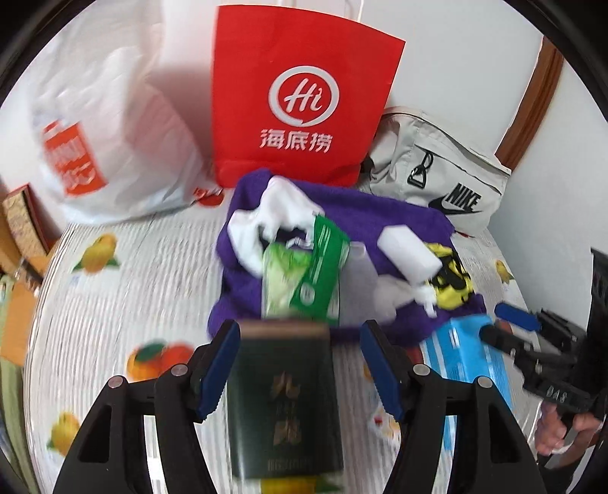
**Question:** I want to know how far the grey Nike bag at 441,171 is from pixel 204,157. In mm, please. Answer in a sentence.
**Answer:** Measured in 3D, the distance from the grey Nike bag at 441,171 to pixel 204,157 is 378 mm.

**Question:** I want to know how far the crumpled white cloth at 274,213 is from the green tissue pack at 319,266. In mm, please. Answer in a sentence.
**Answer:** Measured in 3D, the distance from the crumpled white cloth at 274,213 to the green tissue pack at 319,266 is 74 mm.

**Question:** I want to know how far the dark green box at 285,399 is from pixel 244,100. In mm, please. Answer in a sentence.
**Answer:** Measured in 3D, the distance from the dark green box at 285,399 to pixel 244,100 is 307 mm.

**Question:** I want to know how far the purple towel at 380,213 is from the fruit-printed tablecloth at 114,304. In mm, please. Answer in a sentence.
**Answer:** Measured in 3D, the distance from the purple towel at 380,213 to the fruit-printed tablecloth at 114,304 is 390 mm.

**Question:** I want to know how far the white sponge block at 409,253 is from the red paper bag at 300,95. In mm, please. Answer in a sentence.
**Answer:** Measured in 3D, the distance from the white sponge block at 409,253 to the red paper bag at 300,95 is 238 mm.

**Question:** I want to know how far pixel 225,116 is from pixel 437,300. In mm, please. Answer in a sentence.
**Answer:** Measured in 3D, the distance from pixel 225,116 to pixel 437,300 is 358 mm.

